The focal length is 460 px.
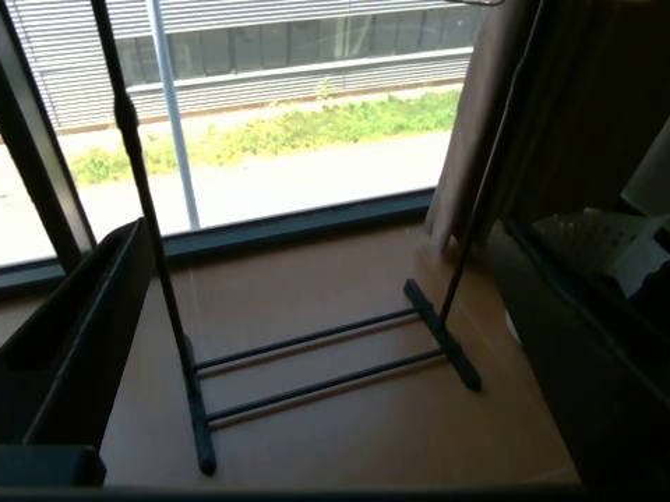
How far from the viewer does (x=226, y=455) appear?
0.98 m

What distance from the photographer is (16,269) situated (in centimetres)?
131.2

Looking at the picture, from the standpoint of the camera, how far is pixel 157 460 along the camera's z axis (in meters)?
0.97

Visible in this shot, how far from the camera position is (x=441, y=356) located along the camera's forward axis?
4.014ft

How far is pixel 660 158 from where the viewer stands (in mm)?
1589

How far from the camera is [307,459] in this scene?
0.99 meters
